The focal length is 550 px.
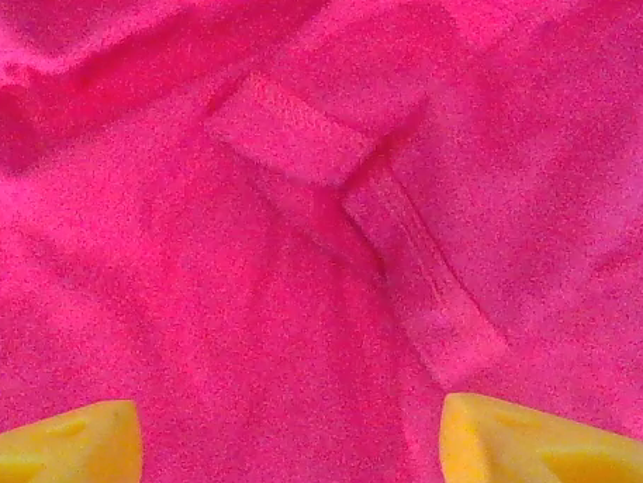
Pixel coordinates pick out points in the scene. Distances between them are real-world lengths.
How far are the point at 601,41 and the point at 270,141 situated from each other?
0.355ft

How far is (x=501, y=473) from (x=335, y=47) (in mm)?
138

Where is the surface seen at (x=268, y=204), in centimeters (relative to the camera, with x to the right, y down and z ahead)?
(-1.9, -1.3, 18.8)

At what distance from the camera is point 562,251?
0.172m

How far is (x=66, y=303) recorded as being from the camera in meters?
0.184

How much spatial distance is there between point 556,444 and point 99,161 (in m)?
0.165

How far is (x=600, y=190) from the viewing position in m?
0.171

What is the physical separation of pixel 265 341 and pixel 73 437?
107mm

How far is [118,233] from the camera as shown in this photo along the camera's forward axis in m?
0.187

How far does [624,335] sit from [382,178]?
0.096 metres

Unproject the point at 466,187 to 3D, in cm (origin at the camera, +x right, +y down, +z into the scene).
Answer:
(4.5, -1.7, 17.5)

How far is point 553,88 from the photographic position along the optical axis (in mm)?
175

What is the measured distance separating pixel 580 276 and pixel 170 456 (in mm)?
140

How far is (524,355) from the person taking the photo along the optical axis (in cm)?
18.1

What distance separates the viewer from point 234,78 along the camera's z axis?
0.595 ft

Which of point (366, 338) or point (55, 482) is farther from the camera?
point (366, 338)

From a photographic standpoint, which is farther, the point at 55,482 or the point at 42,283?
the point at 42,283

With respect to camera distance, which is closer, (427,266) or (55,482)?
(55,482)

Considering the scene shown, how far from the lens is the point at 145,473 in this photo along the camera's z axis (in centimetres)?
17.3

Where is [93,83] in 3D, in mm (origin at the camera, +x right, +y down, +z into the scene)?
(-83, -57, 192)

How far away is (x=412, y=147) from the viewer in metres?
0.180
